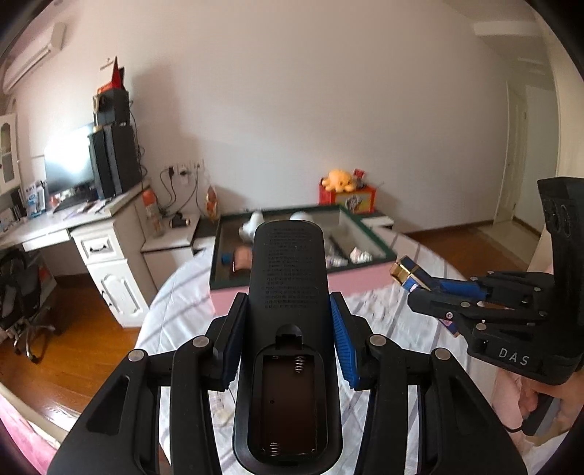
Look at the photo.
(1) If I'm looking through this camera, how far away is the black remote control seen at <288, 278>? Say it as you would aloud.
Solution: one hundred thirteen millimetres
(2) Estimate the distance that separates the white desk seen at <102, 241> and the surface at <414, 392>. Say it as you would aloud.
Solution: one thousand one hundred thirty-five millimetres
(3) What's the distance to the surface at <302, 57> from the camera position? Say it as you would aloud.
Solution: one thousand thirty-two millimetres
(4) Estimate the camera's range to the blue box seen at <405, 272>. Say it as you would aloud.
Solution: one hundred fifty millimetres
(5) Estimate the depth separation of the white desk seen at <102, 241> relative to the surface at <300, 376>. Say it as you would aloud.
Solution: six hundred eighty-three millimetres
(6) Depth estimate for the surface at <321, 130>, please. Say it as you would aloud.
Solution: one thousand two hundred seventy-three millimetres
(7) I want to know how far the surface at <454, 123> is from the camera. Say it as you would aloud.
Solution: one thousand four hundred five millimetres
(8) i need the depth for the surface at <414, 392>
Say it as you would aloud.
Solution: one hundred seventy-one millimetres
